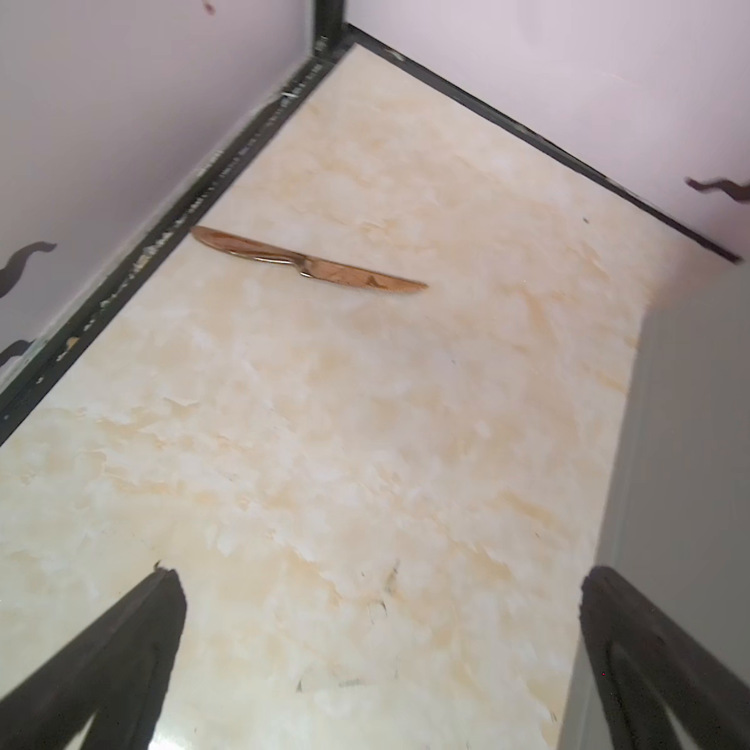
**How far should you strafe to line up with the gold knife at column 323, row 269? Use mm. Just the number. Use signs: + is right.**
-45

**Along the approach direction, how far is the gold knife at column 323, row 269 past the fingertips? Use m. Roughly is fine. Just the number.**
0.32

